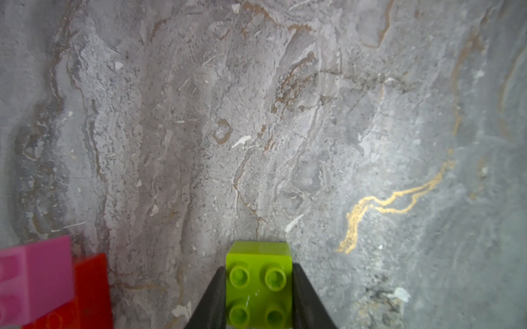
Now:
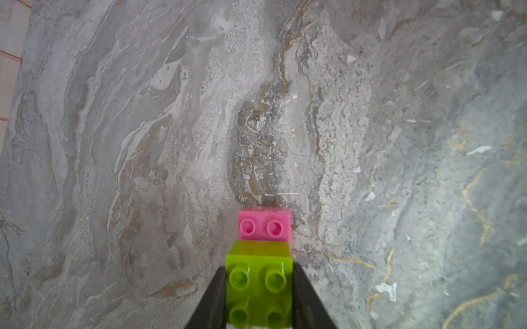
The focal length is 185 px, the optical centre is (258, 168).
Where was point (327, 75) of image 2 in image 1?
[98, 86]
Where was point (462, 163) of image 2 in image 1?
[229, 157]
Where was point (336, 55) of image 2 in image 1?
[105, 63]
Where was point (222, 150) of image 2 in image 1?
[1, 189]
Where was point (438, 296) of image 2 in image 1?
hidden
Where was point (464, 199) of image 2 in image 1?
[236, 195]
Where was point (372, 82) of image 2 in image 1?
[140, 86]
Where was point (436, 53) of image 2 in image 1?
[192, 50]
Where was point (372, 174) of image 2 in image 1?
[152, 185]
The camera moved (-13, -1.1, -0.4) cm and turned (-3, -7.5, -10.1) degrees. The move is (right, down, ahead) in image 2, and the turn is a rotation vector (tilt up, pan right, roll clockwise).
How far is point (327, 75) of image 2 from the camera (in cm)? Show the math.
In image 1: (98, 86)
Lens distortion: small, but non-square pixels can throw off triangulation
Estimated depth ≈ 13.8 cm
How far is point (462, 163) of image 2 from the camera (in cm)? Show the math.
In image 1: (229, 157)
Lens distortion: small
Without the rotation = (229, 157) rotated by (3, 7.5, 10.1) degrees = (256, 145)
Parallax in x = 256 - 462 = -206 px
Pixels from centre = 256 - 258 = -2 px
Depth = (focal length · move right - pixels from centre · move ahead) / parallax = (185 · (-13) - (-2) · (-0.4)) / (-206) = (-2405 - 0.8) / (-206) = -2405.8 / (-206) = 11.7 cm
